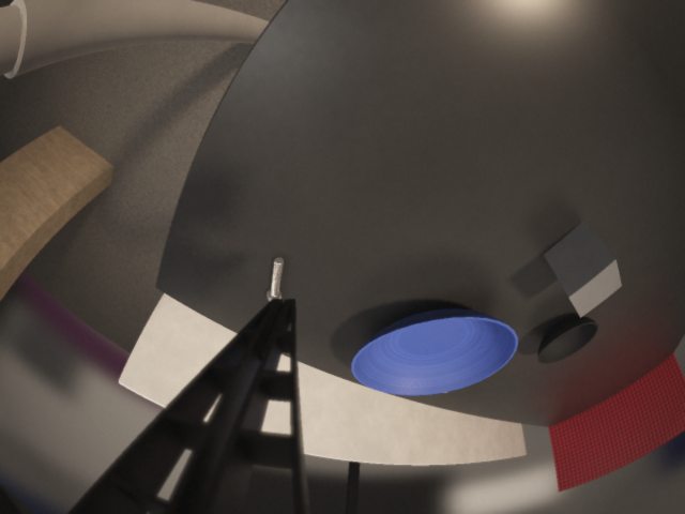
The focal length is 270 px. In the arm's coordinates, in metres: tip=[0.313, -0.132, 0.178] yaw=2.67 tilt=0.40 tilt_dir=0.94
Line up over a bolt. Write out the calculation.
Bolt: pixel (276, 280)
Going straight down, the gripper lands at: (315, 199)
Gap right in the picture ≈ -0.037 m
Gap up in the picture ≈ -0.074 m
Picture right, in the arm's axes = (cos(yaw), sin(yaw)) = (cos(2.67), sin(2.67)) = (-0.891, 0.454)
Picture up, in the arm's axes = (-sin(yaw), cos(yaw)) = (-0.454, -0.891)
Move = gap right * picture right + gap up * picture up = -0.037 * (-0.891, 0.454) + (-0.074) * (-0.454, -0.891) = (0.067, 0.049) m
Goal = tip + move = (0.313, -0.132) + (0.067, 0.049) = (0.380, -0.083) m
Length of the move = sqrt(0.067^2 + 0.049^2) = 0.083 m
Lined up before the move (within 0.02 m)? 0.083 >= 0.02, so no
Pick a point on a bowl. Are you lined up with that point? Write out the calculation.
Bowl: pixel (435, 352)
Going straight down, the gripper lands at: (315, 199)
Gap right in the picture ≈ 0.135 m
Gap up in the picture ≈ -0.201 m
Picture right, in the arm's axes = (cos(yaw), sin(yaw)) = (cos(2.67), sin(2.67)) = (-0.891, 0.454)
Picture up, in the arm's axes = (-sin(yaw), cos(yaw)) = (-0.454, -0.891)
Move = gap right * picture right + gap up * picture up = 0.135 * (-0.891, 0.454) + (-0.201) * (-0.454, -0.891) = (-0.029, 0.240) m
Goal = tip + move = (0.313, -0.132) + (-0.029, 0.240) = (0.284, 0.108) m
Length of the move = sqrt((-0.029)^2 + 0.240^2) = 0.242 m
Lined up (within 0.02 m)? 0.242 >= 0.02, so no
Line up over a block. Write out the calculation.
Block: pixel (584, 268)
Going straight down, the gripper lands at: (315, 199)
Gap right in the picture ≈ 0.218 m
Gap up in the picture ≈ -0.018 m
Picture right, in the arm's axes = (cos(yaw), sin(yaw)) = (cos(2.67), sin(2.67)) = (-0.891, 0.454)
Picture up, in the arm's axes = (-sin(yaw), cos(yaw)) = (-0.454, -0.891)
Move = gap right * picture right + gap up * picture up = 0.218 * (-0.891, 0.454) + (-0.018) * (-0.454, -0.891) = (-0.186, 0.115) m
Goal = tip + move = (0.313, -0.132) + (-0.186, 0.115) = (0.127, -0.017) m
Length of the move = sqrt((-0.186)^2 + 0.115^2) = 0.219 m
Lined up before the move (within 0.02 m)? 0.219 >= 0.02, so no
